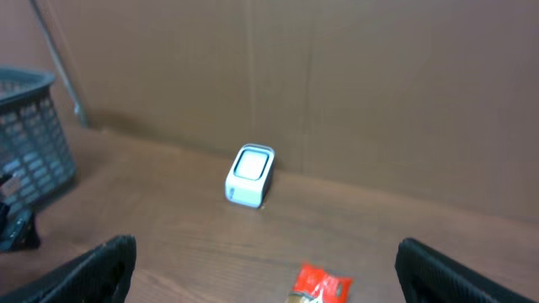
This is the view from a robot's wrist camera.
Q: Looking at the wrist camera feed, what's the up/down separation between the snack packet at pixel 318,287 and the gripper's pointing line?
A: 28.7 cm down
B: 28.7 cm up
A: A
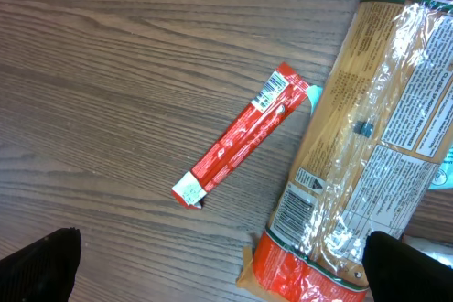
Q: Looking at the wrist camera feed, what's the up/down separation between the pale printed label at pixel 450,104 and the gripper's pointing line?
A: 1.8 cm up
